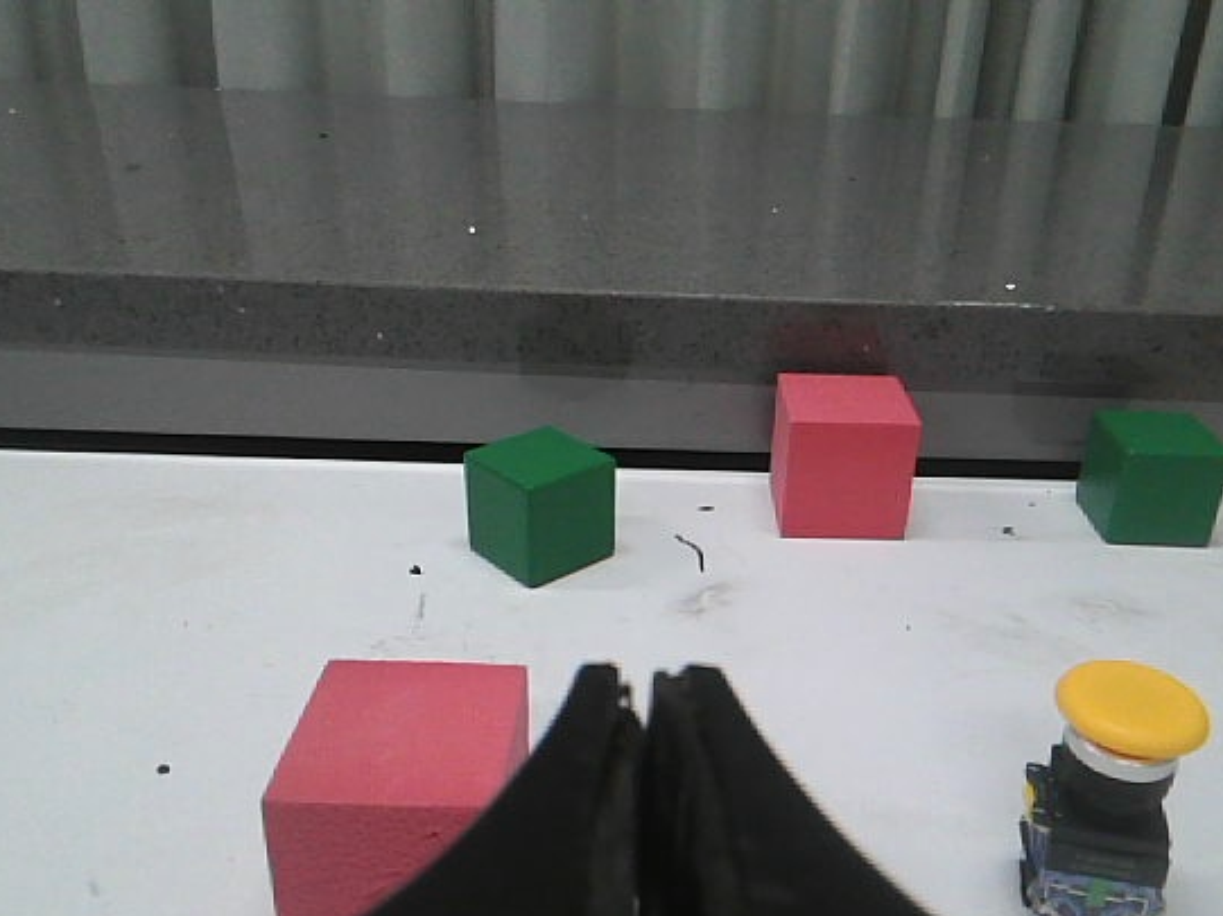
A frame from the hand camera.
**Okay, the red cube near (848, 430) versus the yellow cap: which one's closer to the camera?**
yellow cap

**Now find how far the green cube near (536, 487) is from the red cube near (848, 430). (Unit: centimetres) Leave out the unit.**
14.3

**Camera-to-green cube near (536, 487) range? (Unit: centimetres) Leave out the unit.**
45.8

**What's the actual width across the green cube near (536, 487)? (Unit: centimetres) Leave out the unit.**
6.4

